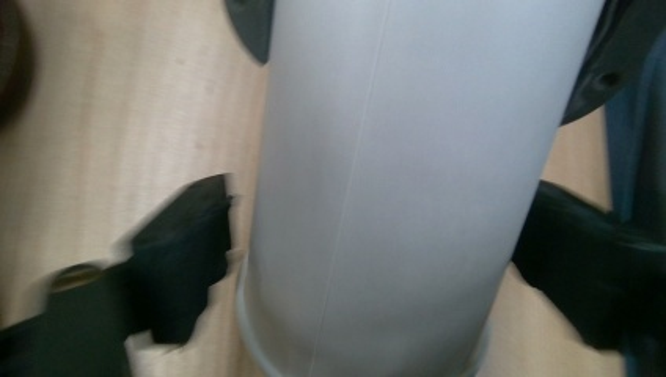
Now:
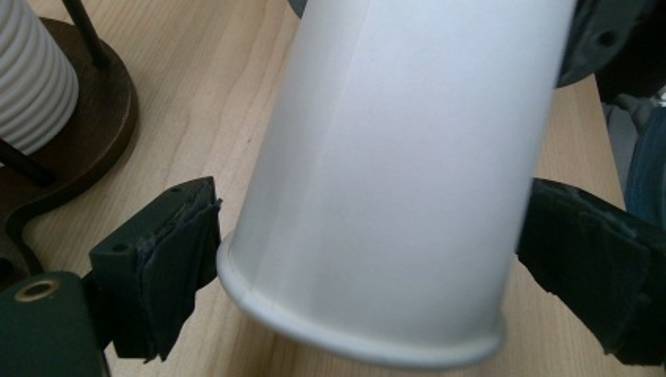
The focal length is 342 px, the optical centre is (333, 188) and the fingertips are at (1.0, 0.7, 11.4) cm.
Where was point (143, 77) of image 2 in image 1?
out of view
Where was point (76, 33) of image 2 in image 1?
out of view
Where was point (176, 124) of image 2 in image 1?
[85, 47]
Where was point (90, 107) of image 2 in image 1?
out of view
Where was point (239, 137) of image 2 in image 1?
[168, 58]
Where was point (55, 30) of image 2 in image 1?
out of view
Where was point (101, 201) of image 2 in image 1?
[7, 152]
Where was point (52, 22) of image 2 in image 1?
out of view
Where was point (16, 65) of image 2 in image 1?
out of view
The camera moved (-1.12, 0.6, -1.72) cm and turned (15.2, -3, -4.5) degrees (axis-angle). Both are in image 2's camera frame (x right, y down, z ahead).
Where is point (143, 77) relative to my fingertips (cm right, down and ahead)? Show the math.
Same point in image 1: out of view, so can't triangulate
Estimated depth ≈ 18.1 cm
Right of the camera = (x − centre x) × depth ÷ focal length = (143 − 333) × 18.1 ÷ 342 = -10.1 cm
Down from the camera = (y − centre y) × depth ÷ focal length = (77 − 188) × 18.1 ÷ 342 = -5.9 cm
Offset = (right, down, depth) − fingertips = (-10.1, -5.9, 18.1) − (1.0, 0.7, 11.4) = (-11.1, -6.6, 6.7) cm
Is that point where the fingertips would close? no
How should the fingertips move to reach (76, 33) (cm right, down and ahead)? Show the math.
Same point in image 1: out of view, so can't triangulate
Estimated depth ≈ 17.2 cm
Right of the camera ≈ -13.1 cm
Down from the camera ≈ -7.9 cm
Offset = (right, down, depth) − fingertips = (-13.1, -7.9, 17.2) − (1.0, 0.7, 11.4) = (-14.1, -8.6, 5.8) cm
Is that point where the fingertips would close? no
